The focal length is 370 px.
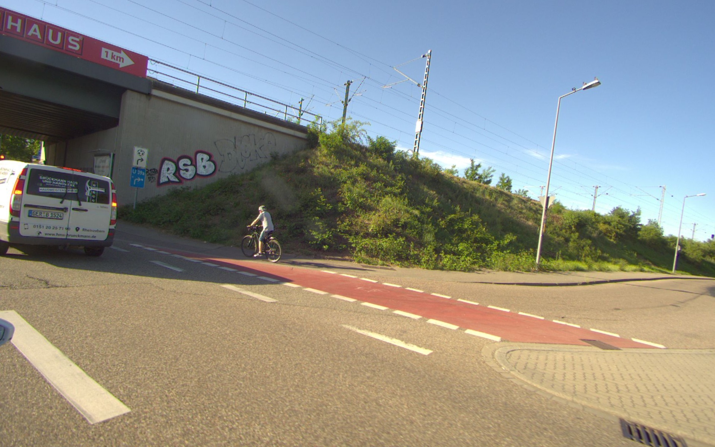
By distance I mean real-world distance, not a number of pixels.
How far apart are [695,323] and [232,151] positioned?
2090 centimetres

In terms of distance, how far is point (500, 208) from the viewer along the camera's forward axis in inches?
1185

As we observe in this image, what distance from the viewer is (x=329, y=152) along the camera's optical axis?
841 inches

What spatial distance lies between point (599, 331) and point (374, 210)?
1082cm

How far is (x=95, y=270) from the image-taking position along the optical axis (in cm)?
690

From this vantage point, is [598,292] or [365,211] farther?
[365,211]

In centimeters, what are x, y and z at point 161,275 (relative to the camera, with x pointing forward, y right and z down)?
(717, -386, 80)

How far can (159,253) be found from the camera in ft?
33.5

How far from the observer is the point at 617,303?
11.9 metres

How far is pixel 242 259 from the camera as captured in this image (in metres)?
11.1

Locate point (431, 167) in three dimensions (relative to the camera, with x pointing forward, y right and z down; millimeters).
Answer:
(26386, 5181, -4578)

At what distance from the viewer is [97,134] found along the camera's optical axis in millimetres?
21512

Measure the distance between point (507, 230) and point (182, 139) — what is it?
21.8m

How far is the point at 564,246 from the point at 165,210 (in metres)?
29.6

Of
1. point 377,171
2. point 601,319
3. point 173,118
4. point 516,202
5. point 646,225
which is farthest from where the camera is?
point 646,225

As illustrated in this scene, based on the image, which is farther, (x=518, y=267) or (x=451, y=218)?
(x=451, y=218)

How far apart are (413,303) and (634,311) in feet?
24.7

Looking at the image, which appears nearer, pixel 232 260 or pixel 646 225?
pixel 232 260

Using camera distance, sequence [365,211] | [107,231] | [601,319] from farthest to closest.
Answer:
1. [365,211]
2. [601,319]
3. [107,231]

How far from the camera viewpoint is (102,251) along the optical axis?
8571 mm

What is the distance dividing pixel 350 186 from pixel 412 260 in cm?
559

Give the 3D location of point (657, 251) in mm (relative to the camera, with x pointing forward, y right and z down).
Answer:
(53584, 43519, 2552)

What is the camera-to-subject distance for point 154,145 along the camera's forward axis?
18.6m
